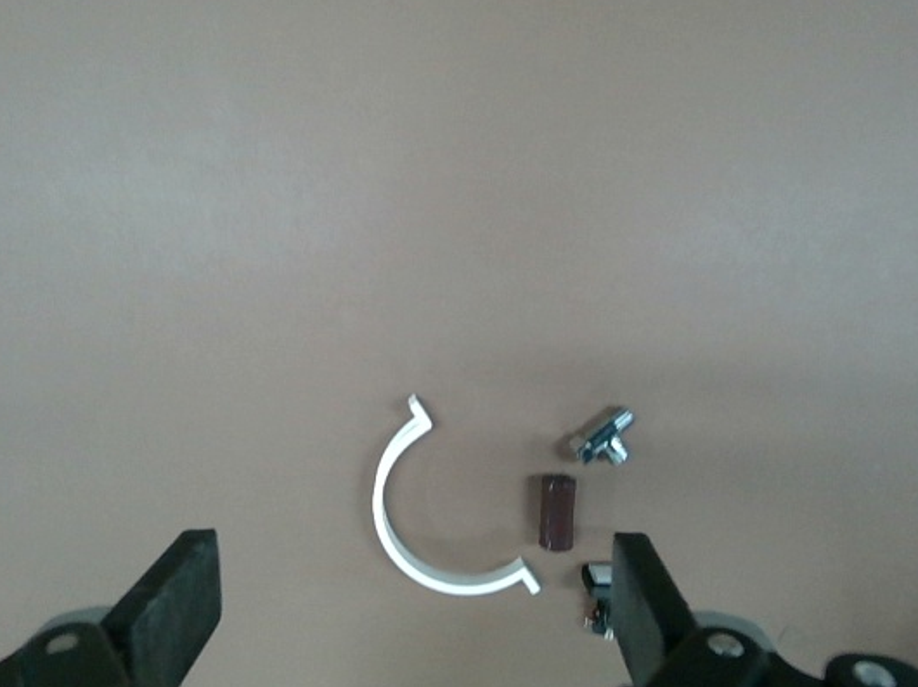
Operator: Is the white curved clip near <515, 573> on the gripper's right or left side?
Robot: Right
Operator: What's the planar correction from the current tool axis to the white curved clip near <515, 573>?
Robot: 6 centimeters to the right / 20 centimeters down
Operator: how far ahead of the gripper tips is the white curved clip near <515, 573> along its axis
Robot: ~40 centimeters
